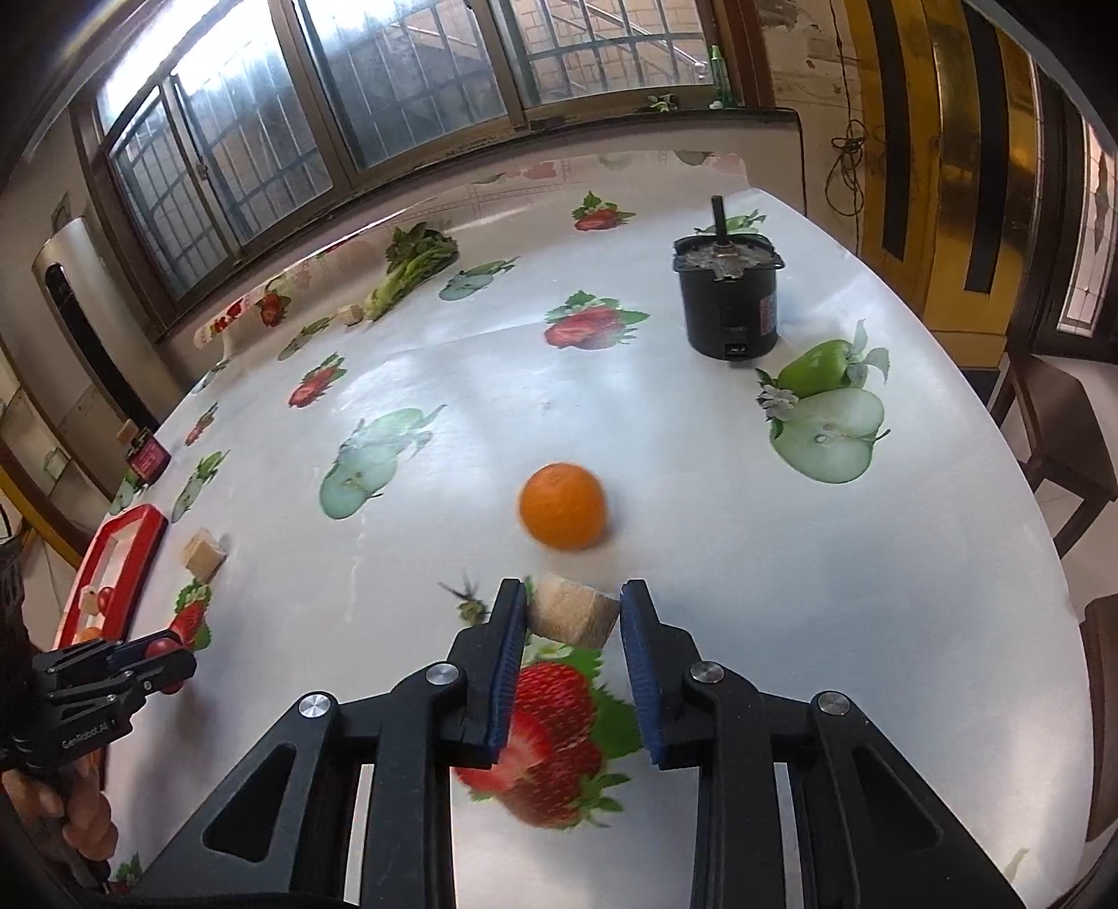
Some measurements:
1. Is the orange seen at (563, 504) more than 0.6 in wide, edge to edge?
1) Yes 2) No
1
2. What's the z-distance of the black motor can seen at (729, 301) from the camera?
1) 8.0 in 2) 16.4 in 3) 33.7 in
1
3. The orange seen at (563, 504) and the tan wafer block seen at (572, 619): distance?
1) 2.3 in 2) 1.3 in
1
